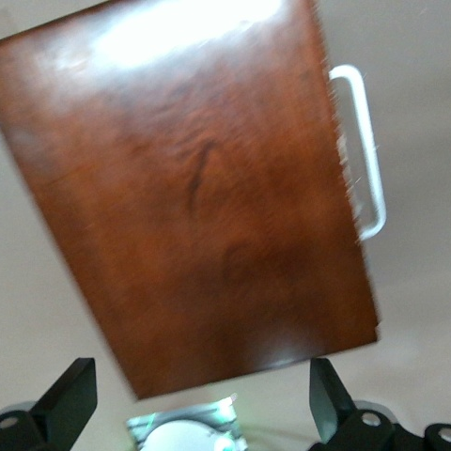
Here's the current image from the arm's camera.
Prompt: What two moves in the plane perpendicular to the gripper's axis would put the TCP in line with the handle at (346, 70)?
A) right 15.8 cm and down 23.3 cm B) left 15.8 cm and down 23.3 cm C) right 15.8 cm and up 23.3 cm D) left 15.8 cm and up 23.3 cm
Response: C

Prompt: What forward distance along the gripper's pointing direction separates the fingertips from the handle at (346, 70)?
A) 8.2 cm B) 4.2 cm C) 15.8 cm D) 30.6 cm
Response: D

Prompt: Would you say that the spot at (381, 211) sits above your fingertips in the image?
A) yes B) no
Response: A

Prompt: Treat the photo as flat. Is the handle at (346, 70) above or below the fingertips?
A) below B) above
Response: B

